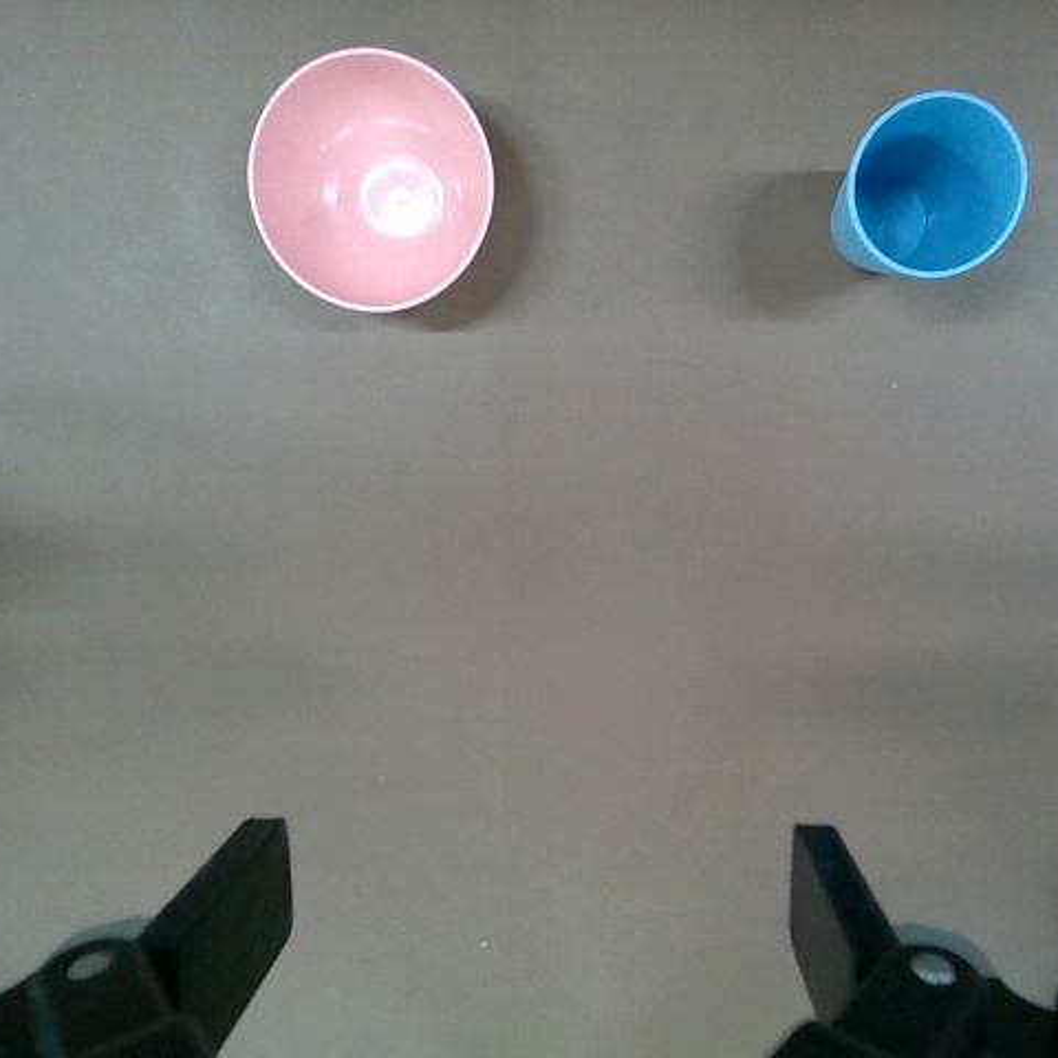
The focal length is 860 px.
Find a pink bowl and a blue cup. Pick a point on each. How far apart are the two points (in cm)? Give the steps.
Pink bowl: pixel (371, 177), depth ≈ 50.4 cm
Blue cup: pixel (931, 203), depth ≈ 48.2 cm
Offset in the image plane ≈ 32.5 cm
Depth offset = 50.4 − 48.2 = 2.2 cm
Straight-line distance = √(offset in the image plane² + depth offset²) = √(32.5² + 2.2²) = 32.6 cm
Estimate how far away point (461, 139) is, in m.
0.477
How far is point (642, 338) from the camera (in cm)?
52.0
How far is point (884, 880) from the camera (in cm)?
57.7
